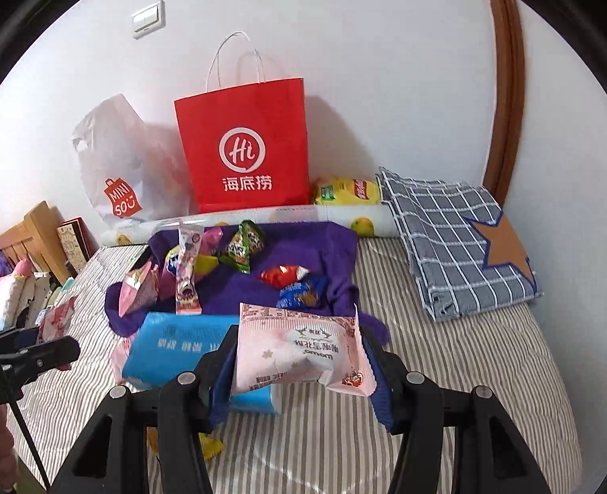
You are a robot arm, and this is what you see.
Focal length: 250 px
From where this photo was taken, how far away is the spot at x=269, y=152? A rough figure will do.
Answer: Around 39 centimeters.
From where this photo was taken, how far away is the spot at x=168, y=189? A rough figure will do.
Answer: Around 44 centimeters.
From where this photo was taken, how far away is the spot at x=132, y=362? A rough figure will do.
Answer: Around 17 centimeters.
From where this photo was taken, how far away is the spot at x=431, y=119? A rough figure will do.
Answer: Around 43 centimeters.
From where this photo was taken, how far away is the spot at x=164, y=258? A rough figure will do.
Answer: Around 39 centimeters.
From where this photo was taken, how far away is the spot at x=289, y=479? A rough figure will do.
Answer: Around 14 centimeters.
